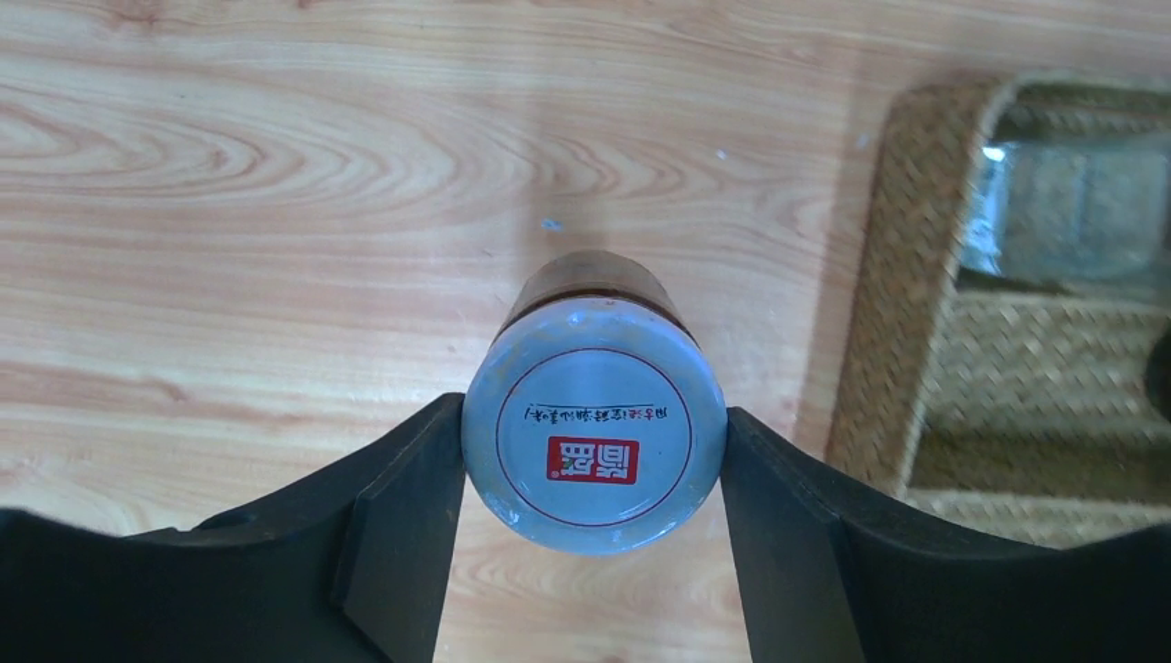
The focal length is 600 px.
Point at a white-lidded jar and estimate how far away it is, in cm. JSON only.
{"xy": [595, 415], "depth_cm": 13.1}
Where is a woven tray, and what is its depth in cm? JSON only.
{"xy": [997, 424], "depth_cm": 30.6}
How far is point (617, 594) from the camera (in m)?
0.324
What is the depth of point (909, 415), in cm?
23.9
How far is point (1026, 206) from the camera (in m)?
0.232
